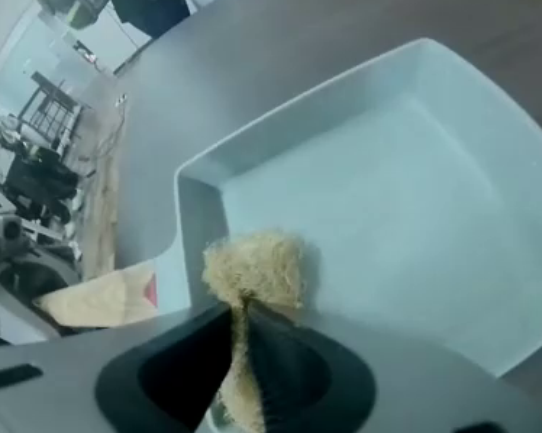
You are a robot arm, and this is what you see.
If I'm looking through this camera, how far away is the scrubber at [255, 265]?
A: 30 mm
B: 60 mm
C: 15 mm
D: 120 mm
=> D
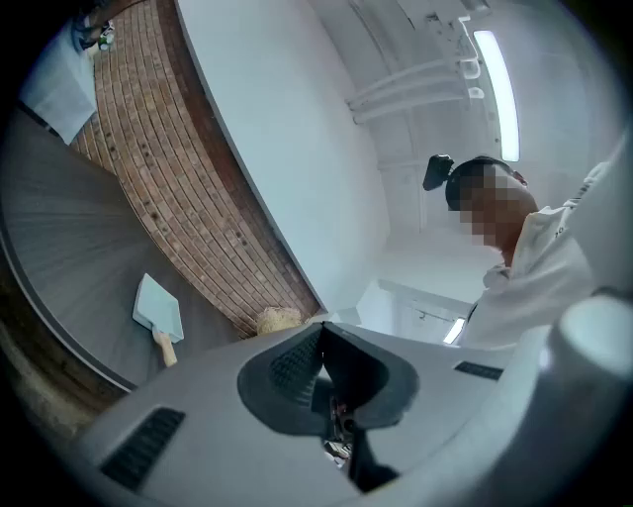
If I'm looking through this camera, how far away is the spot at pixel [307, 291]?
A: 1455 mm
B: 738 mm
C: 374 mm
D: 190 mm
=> A
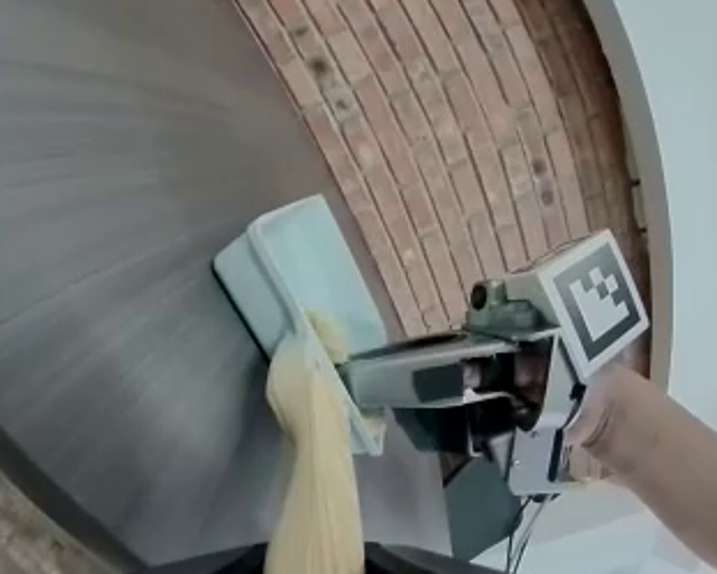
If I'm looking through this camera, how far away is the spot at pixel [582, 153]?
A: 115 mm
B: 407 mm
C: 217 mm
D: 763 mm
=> D
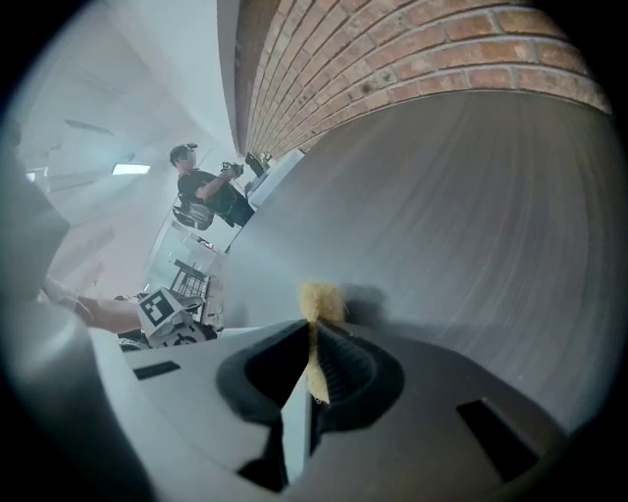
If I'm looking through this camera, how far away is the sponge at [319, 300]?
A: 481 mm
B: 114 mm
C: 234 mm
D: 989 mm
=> B
